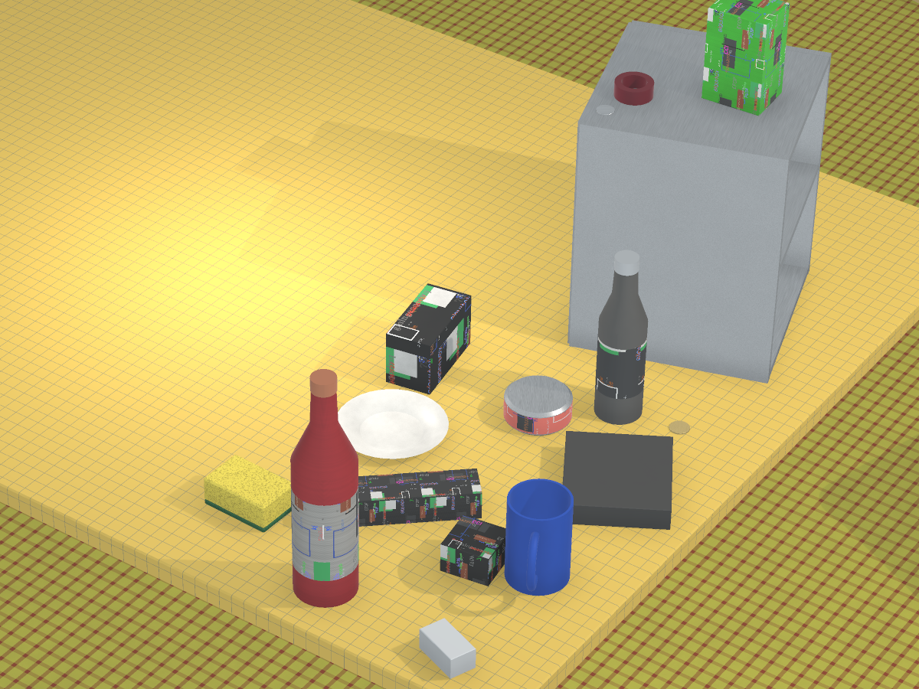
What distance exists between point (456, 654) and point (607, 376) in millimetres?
503

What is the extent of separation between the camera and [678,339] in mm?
3932

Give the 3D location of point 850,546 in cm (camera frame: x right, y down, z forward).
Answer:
(62.4, 32.3, 498.5)

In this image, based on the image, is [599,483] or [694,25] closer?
[599,483]

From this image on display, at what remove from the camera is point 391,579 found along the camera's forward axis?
3611 mm

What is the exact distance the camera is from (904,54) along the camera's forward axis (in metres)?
6.227

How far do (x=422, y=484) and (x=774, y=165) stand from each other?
1.870ft

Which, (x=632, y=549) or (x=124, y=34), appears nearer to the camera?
(x=632, y=549)

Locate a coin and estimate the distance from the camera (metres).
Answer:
(605, 110), 3.814 metres

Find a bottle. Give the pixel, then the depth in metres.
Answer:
(325, 503), 3.479 metres

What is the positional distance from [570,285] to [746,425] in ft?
0.941

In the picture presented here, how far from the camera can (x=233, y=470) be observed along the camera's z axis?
3.708 metres

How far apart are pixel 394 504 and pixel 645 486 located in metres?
0.302

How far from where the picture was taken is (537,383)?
12.674 ft

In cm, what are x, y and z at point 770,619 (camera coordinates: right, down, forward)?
(48.1, 42.7, 484.0)

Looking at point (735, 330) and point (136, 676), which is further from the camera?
point (136, 676)

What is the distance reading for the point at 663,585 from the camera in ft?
16.082

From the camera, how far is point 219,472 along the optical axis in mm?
3704

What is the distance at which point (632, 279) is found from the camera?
3749mm
